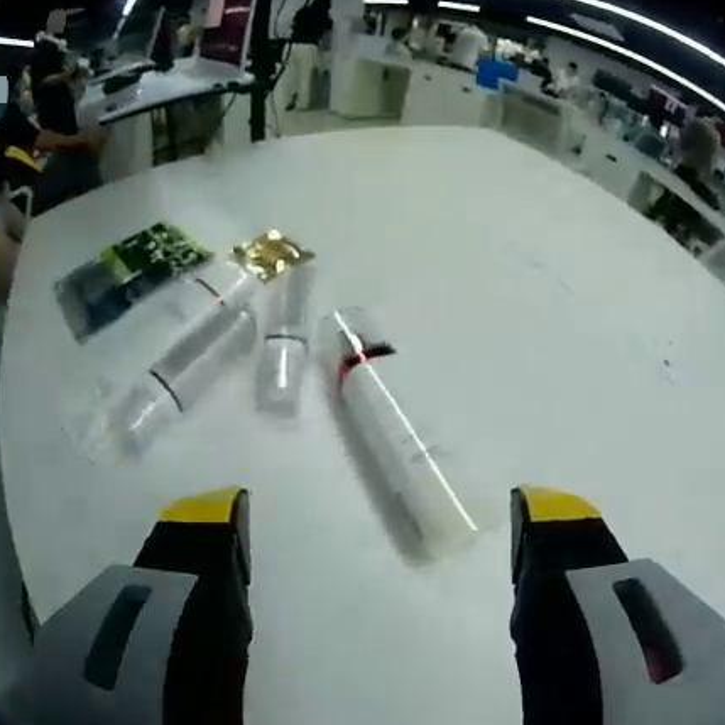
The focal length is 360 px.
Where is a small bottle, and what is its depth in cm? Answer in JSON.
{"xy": [281, 365], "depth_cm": 22.3}
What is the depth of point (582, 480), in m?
0.220
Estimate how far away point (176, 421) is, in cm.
20.8
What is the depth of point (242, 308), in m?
0.260
